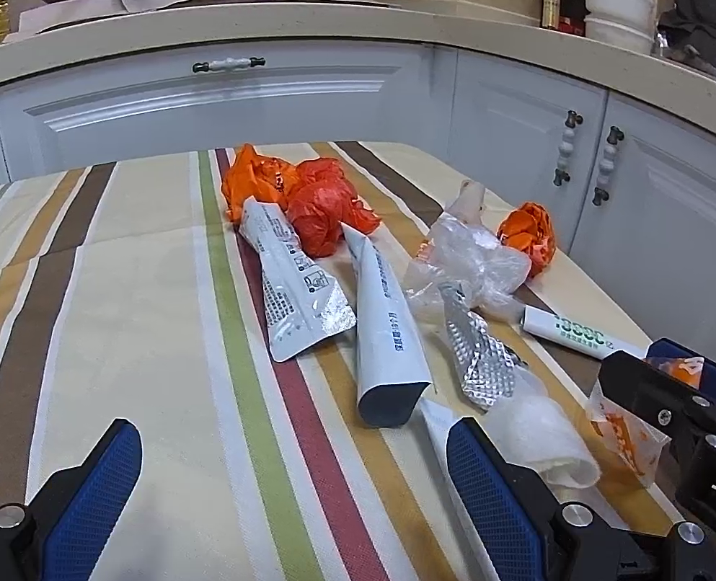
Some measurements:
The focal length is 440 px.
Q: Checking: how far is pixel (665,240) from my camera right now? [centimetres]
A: 49.3 cm
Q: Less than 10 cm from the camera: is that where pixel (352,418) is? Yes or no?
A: no
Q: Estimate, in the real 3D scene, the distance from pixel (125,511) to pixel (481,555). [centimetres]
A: 12.8 cm
